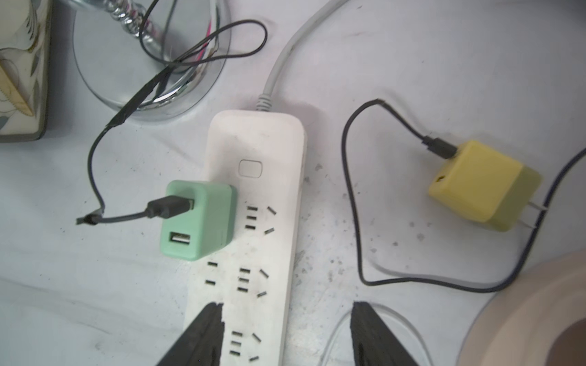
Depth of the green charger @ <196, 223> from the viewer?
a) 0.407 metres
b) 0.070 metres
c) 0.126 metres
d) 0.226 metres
c
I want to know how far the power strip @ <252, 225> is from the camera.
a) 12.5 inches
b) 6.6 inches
b
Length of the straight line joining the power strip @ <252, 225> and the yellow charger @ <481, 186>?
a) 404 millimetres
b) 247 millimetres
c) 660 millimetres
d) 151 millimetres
d
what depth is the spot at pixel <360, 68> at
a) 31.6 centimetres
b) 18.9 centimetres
b
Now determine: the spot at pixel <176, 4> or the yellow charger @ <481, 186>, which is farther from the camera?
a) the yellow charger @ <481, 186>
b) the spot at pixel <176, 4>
b
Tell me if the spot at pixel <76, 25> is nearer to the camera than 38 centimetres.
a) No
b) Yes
b
